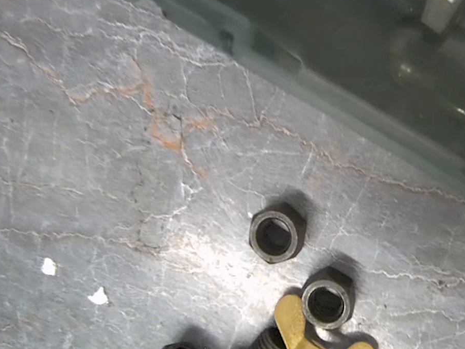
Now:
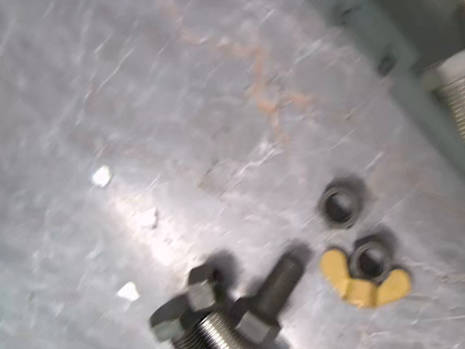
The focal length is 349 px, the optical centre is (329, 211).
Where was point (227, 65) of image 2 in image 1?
[119, 113]
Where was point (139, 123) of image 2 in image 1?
[62, 203]
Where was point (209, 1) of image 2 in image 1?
[81, 50]
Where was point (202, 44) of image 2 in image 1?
[89, 100]
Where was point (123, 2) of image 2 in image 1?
[9, 86]
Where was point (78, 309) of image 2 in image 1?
out of view
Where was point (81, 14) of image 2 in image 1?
out of view
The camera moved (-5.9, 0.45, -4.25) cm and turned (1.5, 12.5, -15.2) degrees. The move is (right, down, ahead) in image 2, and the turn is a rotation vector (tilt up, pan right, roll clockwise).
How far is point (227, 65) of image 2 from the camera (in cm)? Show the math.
In image 1: (119, 113)
Lens distortion: small, but non-square pixels can throw off triangulation
Depth by eye ≈ 17.5 cm
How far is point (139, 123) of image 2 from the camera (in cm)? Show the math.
In image 1: (62, 203)
Lens distortion: small, but non-square pixels can throw off triangulation
Depth by eye ≈ 17.8 cm
